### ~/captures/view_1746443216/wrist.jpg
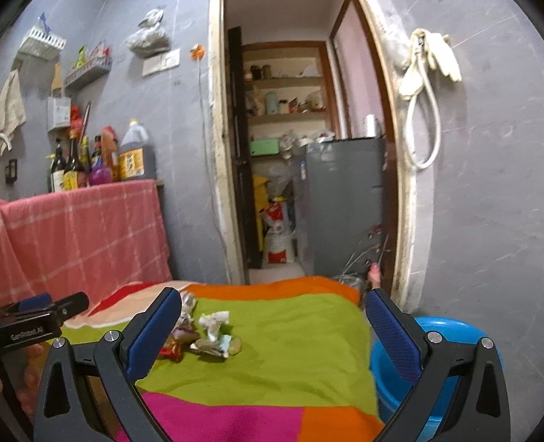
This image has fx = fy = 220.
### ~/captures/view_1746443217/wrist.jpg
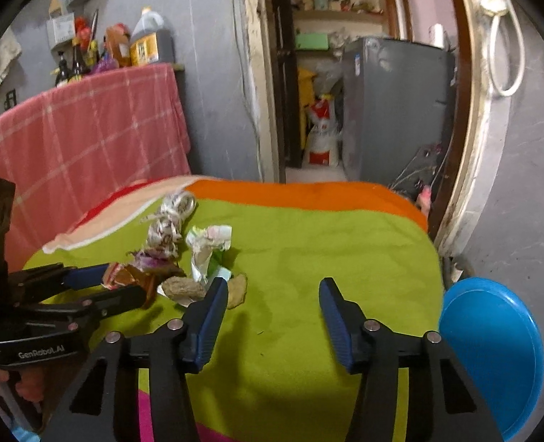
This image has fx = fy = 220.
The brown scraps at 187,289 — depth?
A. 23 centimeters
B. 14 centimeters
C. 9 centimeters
B

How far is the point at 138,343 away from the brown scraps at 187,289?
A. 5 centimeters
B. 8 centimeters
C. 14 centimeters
B

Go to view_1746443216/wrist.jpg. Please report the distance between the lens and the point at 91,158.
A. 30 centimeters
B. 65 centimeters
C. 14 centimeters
B

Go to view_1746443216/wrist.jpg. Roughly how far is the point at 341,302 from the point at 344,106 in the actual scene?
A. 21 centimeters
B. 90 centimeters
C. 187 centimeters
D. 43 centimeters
C

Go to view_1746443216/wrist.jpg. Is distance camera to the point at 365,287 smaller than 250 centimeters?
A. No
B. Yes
B

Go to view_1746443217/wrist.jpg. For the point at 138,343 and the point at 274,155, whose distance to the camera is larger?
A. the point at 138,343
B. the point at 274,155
B

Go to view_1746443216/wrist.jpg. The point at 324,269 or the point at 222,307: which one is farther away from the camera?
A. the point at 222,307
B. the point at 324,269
B

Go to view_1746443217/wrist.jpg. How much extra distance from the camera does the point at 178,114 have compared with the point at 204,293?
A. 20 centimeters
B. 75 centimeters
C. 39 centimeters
C

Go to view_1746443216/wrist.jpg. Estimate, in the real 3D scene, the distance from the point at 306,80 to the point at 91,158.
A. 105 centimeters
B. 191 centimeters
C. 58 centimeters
B

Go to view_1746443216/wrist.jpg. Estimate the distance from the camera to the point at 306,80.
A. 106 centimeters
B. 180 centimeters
B

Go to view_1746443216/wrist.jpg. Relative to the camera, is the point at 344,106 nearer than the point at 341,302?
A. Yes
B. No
B

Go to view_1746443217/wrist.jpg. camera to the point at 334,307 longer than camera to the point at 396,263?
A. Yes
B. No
B

